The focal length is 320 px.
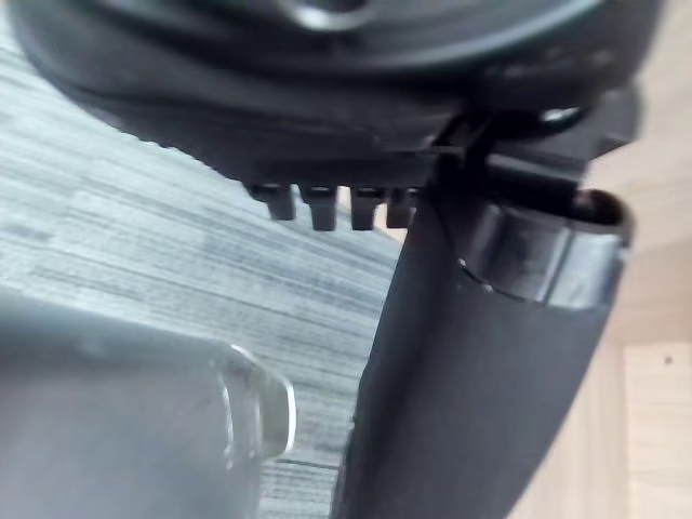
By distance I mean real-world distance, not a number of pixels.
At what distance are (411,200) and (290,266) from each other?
395mm

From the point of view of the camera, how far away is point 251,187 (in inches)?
4.71

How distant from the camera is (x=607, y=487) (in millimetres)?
561

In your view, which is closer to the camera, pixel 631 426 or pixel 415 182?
pixel 415 182

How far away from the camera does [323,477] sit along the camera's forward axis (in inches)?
17.66

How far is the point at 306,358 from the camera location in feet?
1.57

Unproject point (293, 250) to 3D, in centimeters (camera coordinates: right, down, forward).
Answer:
(-10.4, -4.2, 51.2)

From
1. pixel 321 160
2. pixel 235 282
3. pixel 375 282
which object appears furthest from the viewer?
pixel 375 282

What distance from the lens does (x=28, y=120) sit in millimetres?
407

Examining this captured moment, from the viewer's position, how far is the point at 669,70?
22.1 cm

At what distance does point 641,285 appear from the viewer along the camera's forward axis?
424 millimetres

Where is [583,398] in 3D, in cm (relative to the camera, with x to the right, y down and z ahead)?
(40.8, 22.1, 58.7)

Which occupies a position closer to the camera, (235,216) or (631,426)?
(235,216)

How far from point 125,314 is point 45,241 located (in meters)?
0.12

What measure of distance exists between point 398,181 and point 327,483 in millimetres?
482

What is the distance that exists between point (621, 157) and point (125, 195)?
563 millimetres

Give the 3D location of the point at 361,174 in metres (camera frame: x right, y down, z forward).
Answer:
(0.001, -0.027, 0.085)

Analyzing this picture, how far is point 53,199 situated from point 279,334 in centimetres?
32.6

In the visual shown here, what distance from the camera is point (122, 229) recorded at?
0.42 meters

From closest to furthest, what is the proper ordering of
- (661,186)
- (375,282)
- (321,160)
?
(321,160)
(661,186)
(375,282)

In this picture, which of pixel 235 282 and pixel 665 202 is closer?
pixel 665 202

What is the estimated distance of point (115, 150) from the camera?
441mm

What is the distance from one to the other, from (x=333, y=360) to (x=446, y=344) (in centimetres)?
47.1
